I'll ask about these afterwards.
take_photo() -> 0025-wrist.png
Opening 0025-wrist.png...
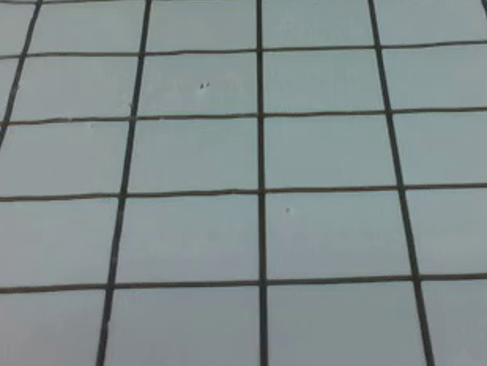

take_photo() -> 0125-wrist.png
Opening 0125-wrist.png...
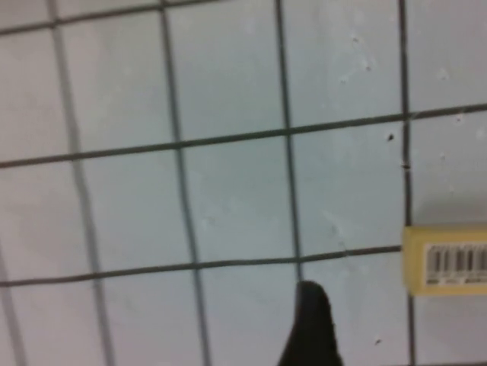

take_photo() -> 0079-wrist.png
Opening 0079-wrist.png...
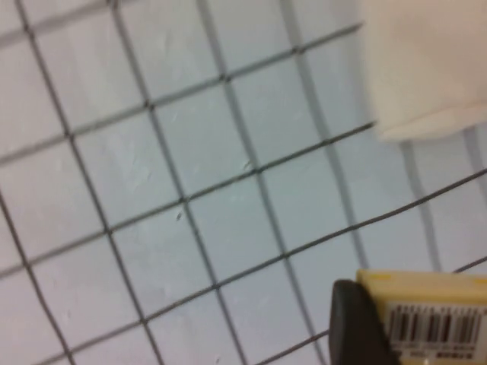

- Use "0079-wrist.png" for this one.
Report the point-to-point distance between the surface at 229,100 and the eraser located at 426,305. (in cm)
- 16.6 centimeters
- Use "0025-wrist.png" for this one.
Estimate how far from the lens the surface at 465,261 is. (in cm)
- 31.9 centimeters
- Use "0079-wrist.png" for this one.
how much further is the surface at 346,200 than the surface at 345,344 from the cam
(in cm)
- 17.2 centimeters
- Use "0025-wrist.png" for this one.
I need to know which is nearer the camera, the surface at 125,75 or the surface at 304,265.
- the surface at 304,265
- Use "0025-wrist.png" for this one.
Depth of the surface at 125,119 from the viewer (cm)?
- 37.2 centimeters
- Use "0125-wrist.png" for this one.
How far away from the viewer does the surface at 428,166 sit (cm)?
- 39.0 centimeters
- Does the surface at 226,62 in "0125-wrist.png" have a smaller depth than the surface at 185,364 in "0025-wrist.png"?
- nope
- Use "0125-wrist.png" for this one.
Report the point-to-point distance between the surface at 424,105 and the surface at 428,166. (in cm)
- 5.1 centimeters
